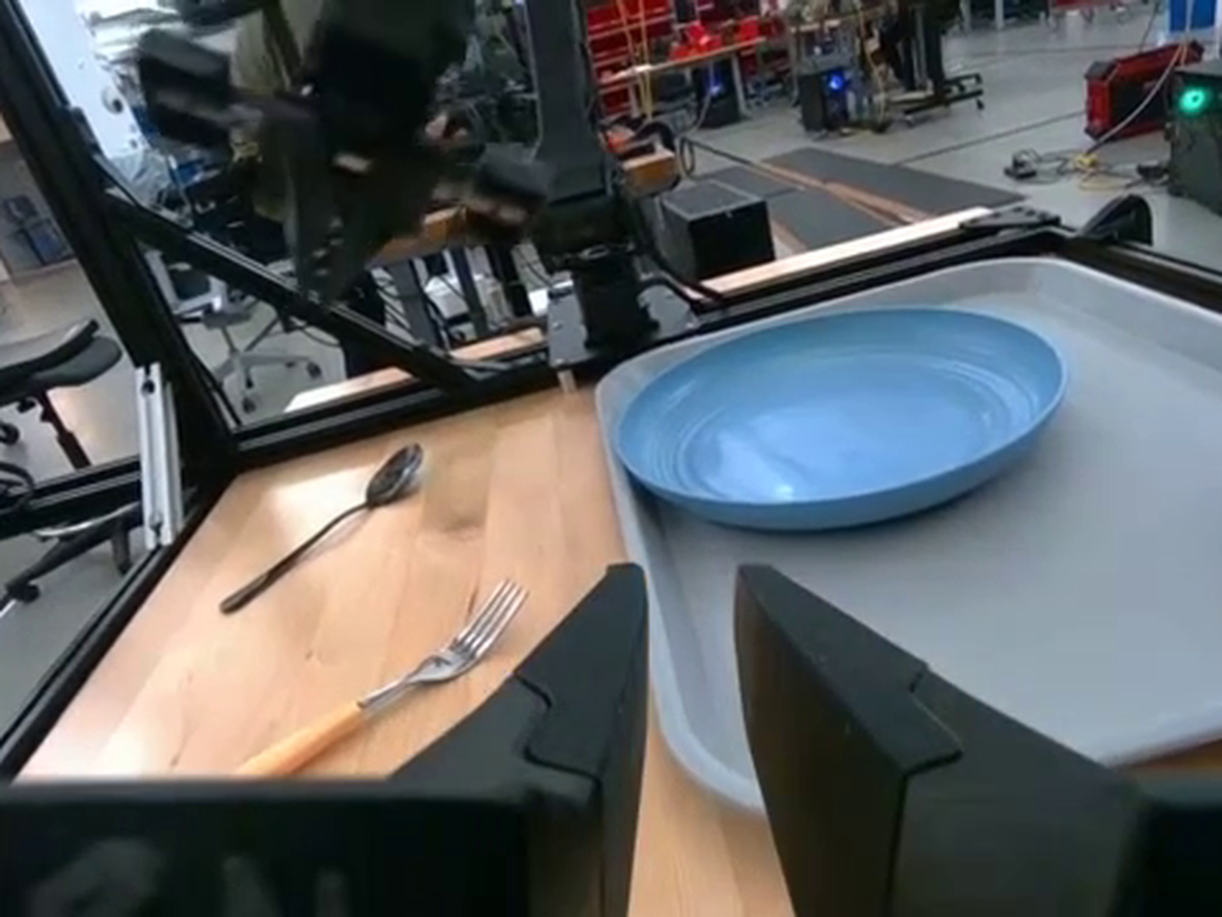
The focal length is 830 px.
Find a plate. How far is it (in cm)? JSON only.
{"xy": [841, 419], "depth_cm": 50.9}
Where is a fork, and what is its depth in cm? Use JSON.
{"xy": [467, 648], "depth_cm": 40.3}
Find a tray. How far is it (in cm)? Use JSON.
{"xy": [1113, 589], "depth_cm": 33.2}
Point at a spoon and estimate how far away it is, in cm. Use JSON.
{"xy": [393, 480], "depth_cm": 59.1}
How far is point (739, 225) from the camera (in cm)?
236.1
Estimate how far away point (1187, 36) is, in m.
3.714
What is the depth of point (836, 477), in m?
0.451
